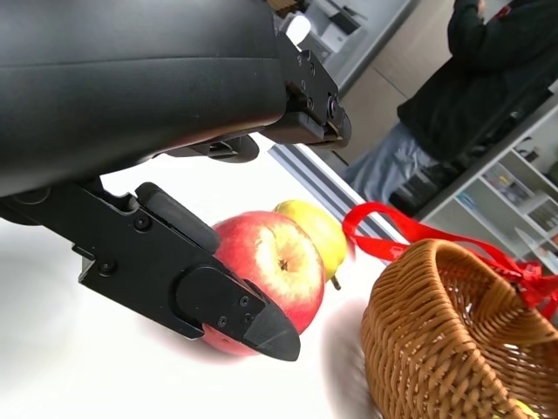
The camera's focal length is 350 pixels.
How far away from the viewer does the basket @ (453, 341) sit?
172 mm
Which is nearer to the camera, would you say: the spot at (92, 406) or the spot at (392, 362)?
The spot at (92, 406)
What's the depth of the spot at (14, 240) in this frame?
167 mm
For this image, is the spot at (143, 370) less than 350 mm away from the camera? Return a boolean.
True
For this image, determine the depth of the spot at (316, 374).
225 mm
Estimate how far from the lens the spot at (331, 354) is.
248 mm
